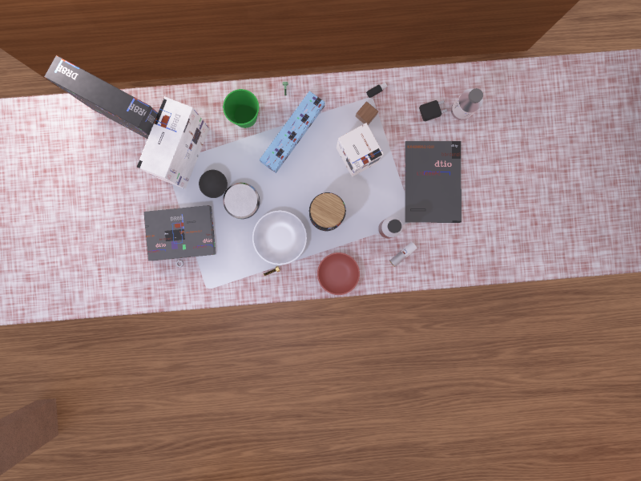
Give an estimate of the distance between the can at column 241, row 200 and the bowl at column 279, row 237.

roughly 0.13 m

Is the box at column 102, row 97 nearer the camera than the ball at column 213, row 183 is?

yes

Guess how far the can at column 241, row 200 is from the lens.

roughly 1.48 m

Need depth of the bowl at column 279, row 237 from the camera.

roughly 1.51 m

Checking: how far is point column 124, row 358 from my camera right now?

roughly 2.44 m

